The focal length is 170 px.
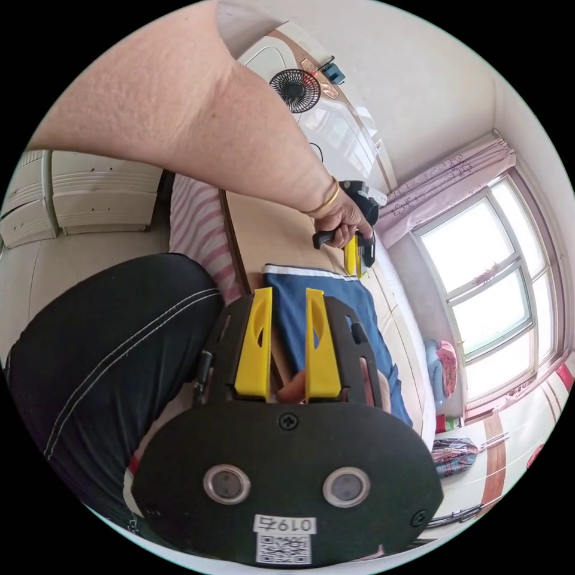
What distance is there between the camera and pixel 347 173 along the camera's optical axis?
1.640 metres

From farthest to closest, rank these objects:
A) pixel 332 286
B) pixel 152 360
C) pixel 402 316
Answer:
pixel 402 316 > pixel 332 286 > pixel 152 360

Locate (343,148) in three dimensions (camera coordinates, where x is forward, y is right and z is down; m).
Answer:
(1.282, 0.581, -1.432)

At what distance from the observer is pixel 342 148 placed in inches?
50.37

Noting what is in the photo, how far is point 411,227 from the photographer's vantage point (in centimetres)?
223.3

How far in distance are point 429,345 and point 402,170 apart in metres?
2.780

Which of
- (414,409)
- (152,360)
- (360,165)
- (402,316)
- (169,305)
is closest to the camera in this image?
(152,360)

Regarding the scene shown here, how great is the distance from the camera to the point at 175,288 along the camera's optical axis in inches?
7.95

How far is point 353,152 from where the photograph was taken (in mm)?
1356

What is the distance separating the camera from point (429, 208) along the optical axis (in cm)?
192.5

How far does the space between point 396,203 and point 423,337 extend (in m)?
2.305

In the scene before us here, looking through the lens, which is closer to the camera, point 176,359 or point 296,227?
point 176,359

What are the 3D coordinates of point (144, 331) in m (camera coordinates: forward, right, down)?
(0.151, -0.163, 0.046)

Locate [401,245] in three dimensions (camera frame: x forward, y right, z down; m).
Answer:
(2.445, 1.986, -0.782)

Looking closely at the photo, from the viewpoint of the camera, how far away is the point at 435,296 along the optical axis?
7.203ft

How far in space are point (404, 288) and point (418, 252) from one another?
2.229 feet

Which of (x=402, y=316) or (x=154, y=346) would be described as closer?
(x=154, y=346)

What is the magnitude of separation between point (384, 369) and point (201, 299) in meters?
0.543

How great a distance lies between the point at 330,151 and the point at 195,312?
6.031 ft

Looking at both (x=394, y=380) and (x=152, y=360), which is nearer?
(x=152, y=360)

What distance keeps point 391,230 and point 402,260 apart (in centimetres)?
55.2

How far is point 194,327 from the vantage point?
0.197 meters

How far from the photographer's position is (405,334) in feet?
3.432
